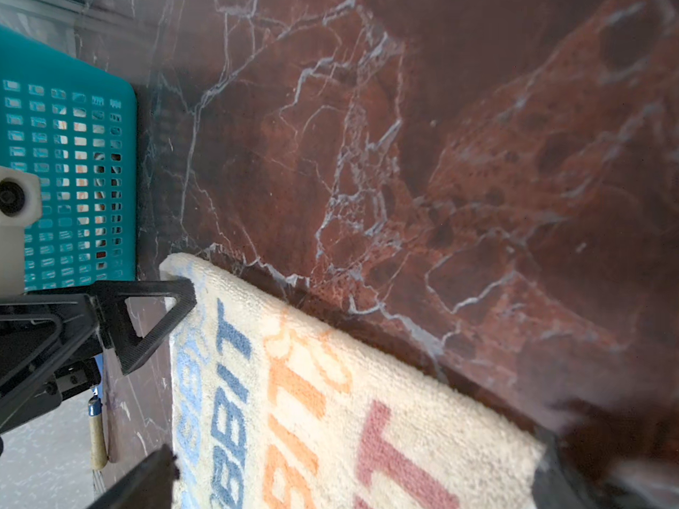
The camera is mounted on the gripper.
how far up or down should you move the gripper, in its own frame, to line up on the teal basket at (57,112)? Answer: 2.2 in up
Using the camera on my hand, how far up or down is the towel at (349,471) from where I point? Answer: 2.0 in down
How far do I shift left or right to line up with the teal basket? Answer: 8.9 in left
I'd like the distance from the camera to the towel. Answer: 5.8 in
